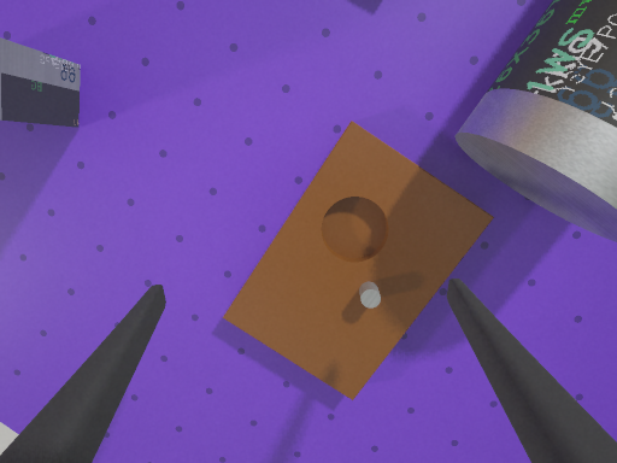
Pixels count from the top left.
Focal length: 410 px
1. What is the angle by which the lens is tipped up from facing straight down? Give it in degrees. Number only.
12
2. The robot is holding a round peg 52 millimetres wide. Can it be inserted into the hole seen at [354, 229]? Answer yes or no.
No.
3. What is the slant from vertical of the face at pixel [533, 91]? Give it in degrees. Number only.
35
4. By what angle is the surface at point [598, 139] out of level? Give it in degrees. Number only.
19
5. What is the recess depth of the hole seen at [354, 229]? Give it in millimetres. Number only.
7
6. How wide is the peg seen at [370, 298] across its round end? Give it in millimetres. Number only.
7
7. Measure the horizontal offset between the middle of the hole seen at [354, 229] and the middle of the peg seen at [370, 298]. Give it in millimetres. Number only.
25
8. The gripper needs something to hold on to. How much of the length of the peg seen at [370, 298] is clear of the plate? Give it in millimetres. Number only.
9
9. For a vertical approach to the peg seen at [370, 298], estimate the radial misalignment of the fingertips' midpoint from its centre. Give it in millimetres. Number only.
26
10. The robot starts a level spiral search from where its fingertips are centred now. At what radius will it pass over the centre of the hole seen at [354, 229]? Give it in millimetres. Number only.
18
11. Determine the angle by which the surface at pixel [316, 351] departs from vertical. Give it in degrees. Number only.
90
